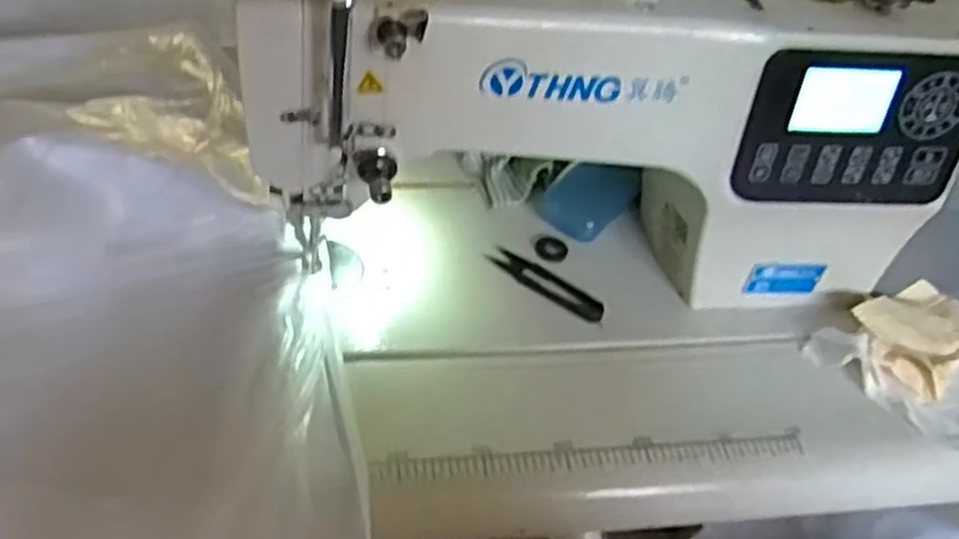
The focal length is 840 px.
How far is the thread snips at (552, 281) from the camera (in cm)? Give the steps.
Endpoints: (487, 254), (601, 321)
Real span: about 9.7 cm
Span in the image = sqrt((601 - 487)^2 + (321 - 254)^2) = 132 px
Depth = focal length * real span / span in the image = 840 * 9.7 / 132 = 61.7 cm
